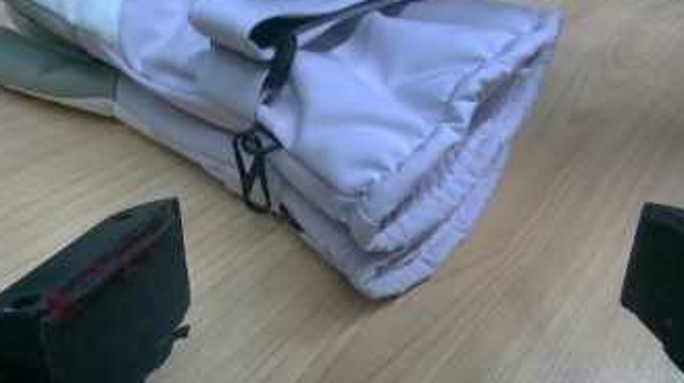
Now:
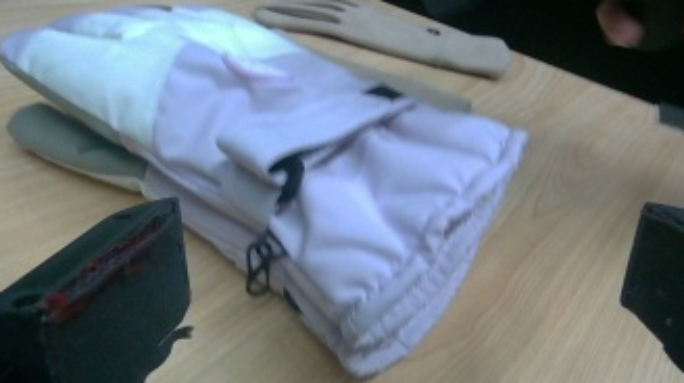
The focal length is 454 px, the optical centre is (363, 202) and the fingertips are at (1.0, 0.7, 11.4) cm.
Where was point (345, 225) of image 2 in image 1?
[349, 99]
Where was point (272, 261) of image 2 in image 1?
[266, 164]
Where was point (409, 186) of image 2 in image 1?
[427, 60]
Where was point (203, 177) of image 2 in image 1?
[176, 75]
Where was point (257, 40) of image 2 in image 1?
out of view
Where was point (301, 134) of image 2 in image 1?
[291, 3]
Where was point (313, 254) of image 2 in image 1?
[311, 136]
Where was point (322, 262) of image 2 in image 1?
[323, 143]
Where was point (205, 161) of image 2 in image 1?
[179, 56]
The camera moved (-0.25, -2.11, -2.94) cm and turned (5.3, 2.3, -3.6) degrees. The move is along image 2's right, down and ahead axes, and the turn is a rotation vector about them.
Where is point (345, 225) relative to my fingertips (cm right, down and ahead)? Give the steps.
Same point in image 1: (349, 99)
Lens distortion: small
Corrected for the turn = (349, 99) rotated by (-5.3, -2.3, 3.6) degrees = (336, 141)
Shift in y = 141 - 225 = -84 px
Pixels from centre = 141 - 202 = -61 px
Depth = (focal length × move down - pixels from centre × move ahead) / shift = (454 × (-2.11) - (-61) × (-2.94)) / (-84) = (-957.94 - 179.34) / (-84) = -1137.28 / (-84) = 13.5 cm
Right of the camera = (x - centre x) × depth / focal length = (345 - 363) × 13.5 / 454 = -0.5 cm
Down from the camera = (y - centre y) × depth / focal length = (225 - 202) × 13.5 / 454 = 0.7 cm
Offset = (right, down, depth) - fingertips = (-0.5, 0.7, 13.5) - (1.0, 0.7, 11.4) = (-1.5, 0.0, 2.1) cm
Would the fingertips close on that exact spot? no
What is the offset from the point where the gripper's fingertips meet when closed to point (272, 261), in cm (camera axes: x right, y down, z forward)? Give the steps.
Same point in image 1: (266, 164)
Lens distortion: small
Corrected for the turn = (266, 164) rotated by (-5.3, -2.3, 3.6) degrees = (248, 199)
Shift in y = 199 - 261 = -62 px
Pixels from centre = 199 - 202 = -3 px
Depth = (focal length × move down - pixels from centre × move ahead) / shift = (454 × (-2.11) - (-3) × (-2.94)) / (-62) = (-957.94 - 8.82) / (-62) = -966.76 / (-62) = 15.6 cm
Right of the camera = (x - centre x) × depth / focal length = (272 - 363) × 15.6 / 454 = -3.1 cm
Down from the camera = (y - centre y) × depth / focal length = (261 - 202) × 15.6 / 454 = 2.0 cm
Offset = (right, down, depth) - fingertips = (-3.1, 2.0, 15.6) - (1.0, 0.7, 11.4) = (-4.1, 1.3, 4.2) cm
Would the fingertips close on that exact spot? no
